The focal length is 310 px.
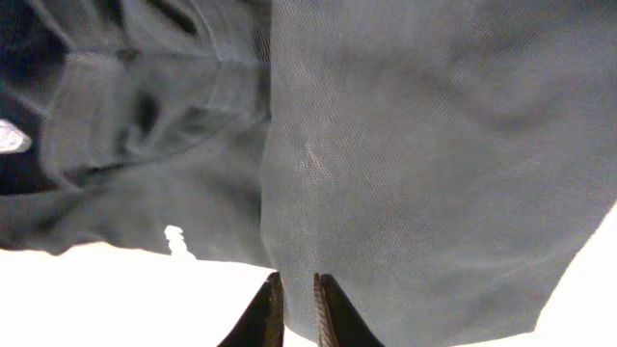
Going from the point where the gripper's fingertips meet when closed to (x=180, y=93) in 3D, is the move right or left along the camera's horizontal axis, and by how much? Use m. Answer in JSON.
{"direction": "left", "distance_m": 0.047}

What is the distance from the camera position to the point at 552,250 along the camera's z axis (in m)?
0.140

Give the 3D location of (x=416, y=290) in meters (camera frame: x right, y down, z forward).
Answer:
(0.054, 0.057, 0.151)

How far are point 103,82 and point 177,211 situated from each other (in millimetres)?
80

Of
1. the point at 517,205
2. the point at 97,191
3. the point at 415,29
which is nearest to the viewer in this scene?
the point at 415,29

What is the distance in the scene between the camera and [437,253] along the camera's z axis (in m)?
0.140

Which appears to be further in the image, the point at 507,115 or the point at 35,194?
the point at 35,194

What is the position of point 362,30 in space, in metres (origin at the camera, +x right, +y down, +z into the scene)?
(0.019, -0.047, 0.103)

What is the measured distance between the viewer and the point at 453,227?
0.442 ft

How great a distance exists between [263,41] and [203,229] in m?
0.112

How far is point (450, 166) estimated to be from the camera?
126 millimetres

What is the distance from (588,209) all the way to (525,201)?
2.7 cm

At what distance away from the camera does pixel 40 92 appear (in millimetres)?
123

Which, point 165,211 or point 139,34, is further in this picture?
point 165,211

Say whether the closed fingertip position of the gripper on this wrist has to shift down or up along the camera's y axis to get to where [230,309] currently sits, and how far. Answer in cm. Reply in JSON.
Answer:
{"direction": "down", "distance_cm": 5.7}

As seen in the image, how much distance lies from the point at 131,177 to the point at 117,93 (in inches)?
2.43

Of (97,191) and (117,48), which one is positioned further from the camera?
(97,191)

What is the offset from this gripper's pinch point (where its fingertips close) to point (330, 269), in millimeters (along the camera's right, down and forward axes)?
(11, 10, 50)

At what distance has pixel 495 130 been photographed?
0.393 ft

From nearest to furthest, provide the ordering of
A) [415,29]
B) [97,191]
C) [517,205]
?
[415,29]
[517,205]
[97,191]

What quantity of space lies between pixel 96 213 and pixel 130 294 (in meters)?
0.075

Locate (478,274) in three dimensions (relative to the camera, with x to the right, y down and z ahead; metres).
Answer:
(0.082, 0.048, 0.148)

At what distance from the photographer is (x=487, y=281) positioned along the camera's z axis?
0.152 m

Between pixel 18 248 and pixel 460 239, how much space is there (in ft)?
0.896

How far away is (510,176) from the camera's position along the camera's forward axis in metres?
0.127

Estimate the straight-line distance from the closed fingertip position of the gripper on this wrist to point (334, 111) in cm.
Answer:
6.3

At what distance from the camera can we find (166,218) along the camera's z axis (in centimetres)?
17.7
